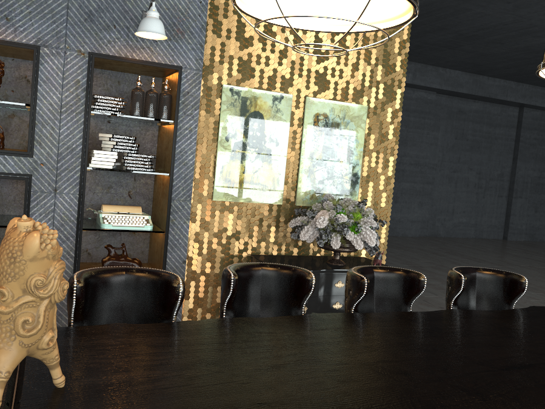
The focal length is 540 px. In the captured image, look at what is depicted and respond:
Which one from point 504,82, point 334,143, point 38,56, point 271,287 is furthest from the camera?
point 504,82

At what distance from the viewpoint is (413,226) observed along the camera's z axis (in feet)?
46.6

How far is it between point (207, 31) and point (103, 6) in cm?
97

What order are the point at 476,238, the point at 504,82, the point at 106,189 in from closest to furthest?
the point at 106,189 < the point at 504,82 < the point at 476,238

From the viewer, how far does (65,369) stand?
1730 mm

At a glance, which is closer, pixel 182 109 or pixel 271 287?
pixel 271 287

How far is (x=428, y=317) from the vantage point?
2.81 m

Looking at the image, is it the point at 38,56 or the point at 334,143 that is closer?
the point at 38,56

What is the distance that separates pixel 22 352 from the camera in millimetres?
1454

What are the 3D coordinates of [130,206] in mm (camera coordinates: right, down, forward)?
(-1299, 14, 4905)

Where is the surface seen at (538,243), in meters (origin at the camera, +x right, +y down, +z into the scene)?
(7.69, 1.11, 15.70)

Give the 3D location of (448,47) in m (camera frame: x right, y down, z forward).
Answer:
(3.67, -3.27, 11.23)

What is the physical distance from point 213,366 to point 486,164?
48.5ft

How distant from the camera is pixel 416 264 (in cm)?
998

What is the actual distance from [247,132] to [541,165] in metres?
13.5

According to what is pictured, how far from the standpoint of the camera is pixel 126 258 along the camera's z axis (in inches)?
178

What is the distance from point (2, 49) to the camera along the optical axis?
13.5 ft

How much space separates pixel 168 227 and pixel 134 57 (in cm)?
144

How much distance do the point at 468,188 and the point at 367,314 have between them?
13.3 m

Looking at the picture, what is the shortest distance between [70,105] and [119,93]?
77cm

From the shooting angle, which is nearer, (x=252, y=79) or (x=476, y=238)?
(x=252, y=79)

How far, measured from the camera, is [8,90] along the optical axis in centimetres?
454

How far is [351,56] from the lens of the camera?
17.8 feet
